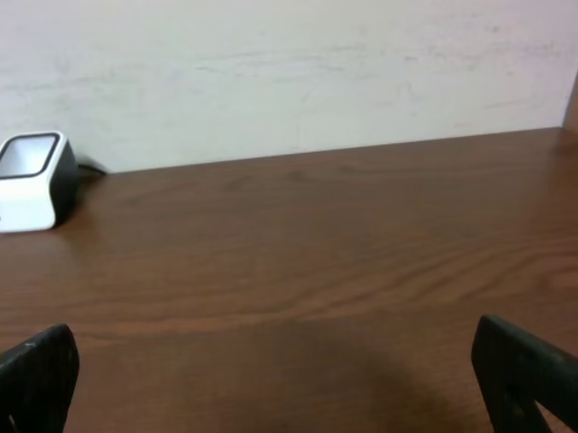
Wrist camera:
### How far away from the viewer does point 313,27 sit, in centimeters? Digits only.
53.4

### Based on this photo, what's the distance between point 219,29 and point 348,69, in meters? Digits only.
0.190

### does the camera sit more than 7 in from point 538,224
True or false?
true

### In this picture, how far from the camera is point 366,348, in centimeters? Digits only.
29.5

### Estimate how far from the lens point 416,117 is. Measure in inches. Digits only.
24.5

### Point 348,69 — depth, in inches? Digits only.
22.4

